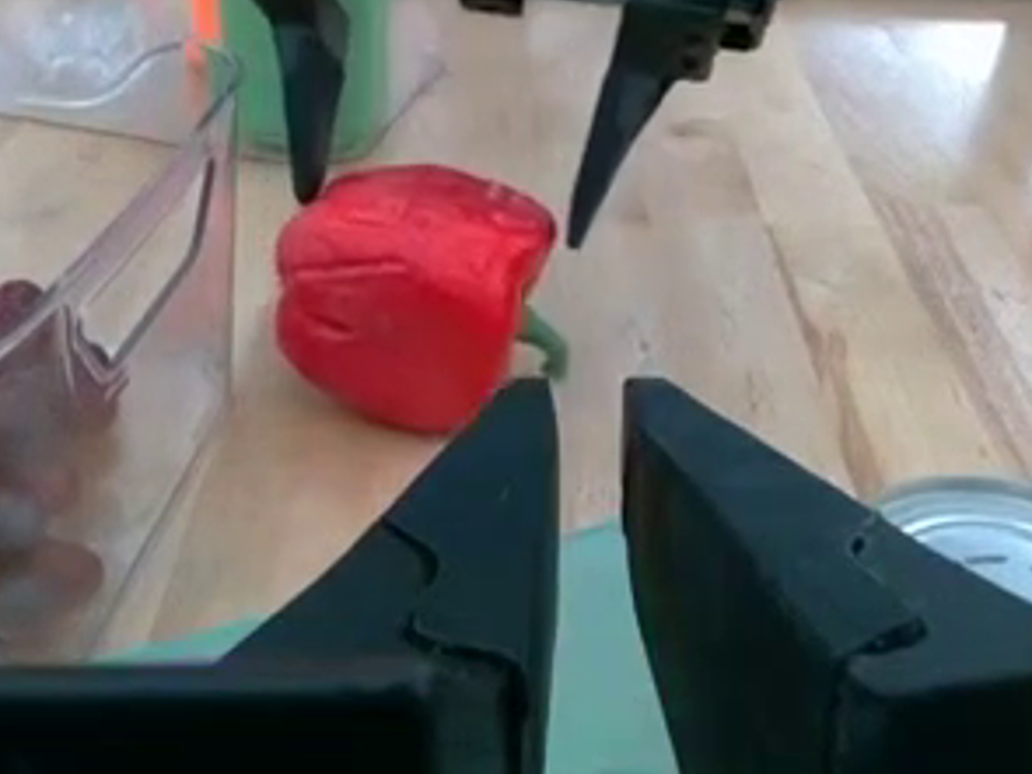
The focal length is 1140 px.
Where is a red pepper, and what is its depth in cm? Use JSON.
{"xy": [414, 253], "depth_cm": 32.0}
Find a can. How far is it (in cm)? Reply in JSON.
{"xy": [1012, 534], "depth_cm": 27.3}
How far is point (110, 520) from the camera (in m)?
0.293
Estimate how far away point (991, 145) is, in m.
0.531
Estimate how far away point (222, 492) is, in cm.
32.5
